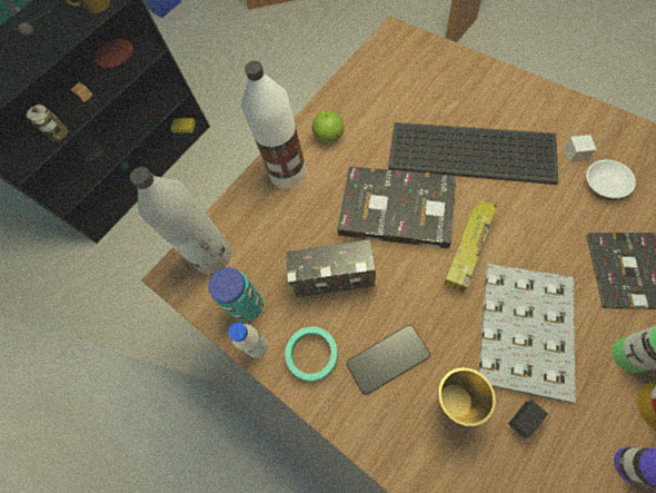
In this picture, how far from the camera is the block at <528, 418>? Report lengths in inches.
Answer:
26.9 inches
what is distance of the box at <469, 246> to the camera
Report lengths in inches.
Answer:
32.1 inches
Please determine how far apart the cup at <466, 396> and the block at <528, 418> are. Report lengths in inches.
Answer:
4.0 inches
Length of the straight line joining the box at <469, 246> and the book at <398, 207>? Report lengths in inches.
Answer:
6.4 inches
